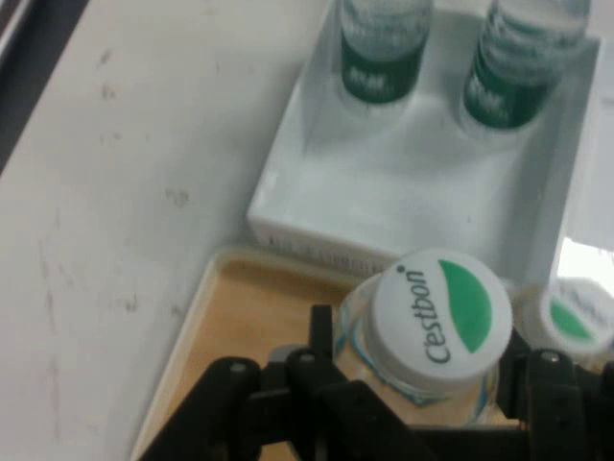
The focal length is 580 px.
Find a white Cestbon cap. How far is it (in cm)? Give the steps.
Location: (437, 328)
Endpoints: (375, 294), (505, 348)
Apparent size = sqrt((505 - 375)^2 + (348 - 294)^2) = 141 px
Real size: about 3.1 cm
Distance from the camera = focal length * real size / apparent size = 580 * 3.1 / 141 = 12.8 cm
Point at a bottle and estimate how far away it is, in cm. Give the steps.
Location: (531, 37)
Endpoints: (476, 51), (560, 78)
Apparent size = sqrt((560 - 476)^2 + (78 - 51)^2) = 88 px
Real size: about 5.6 cm
Distance from the camera = focal length * real size / apparent size = 580 * 5.6 / 88 = 36.9 cm
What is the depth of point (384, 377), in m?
0.14
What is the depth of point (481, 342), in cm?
13.1
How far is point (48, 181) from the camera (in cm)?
49.4
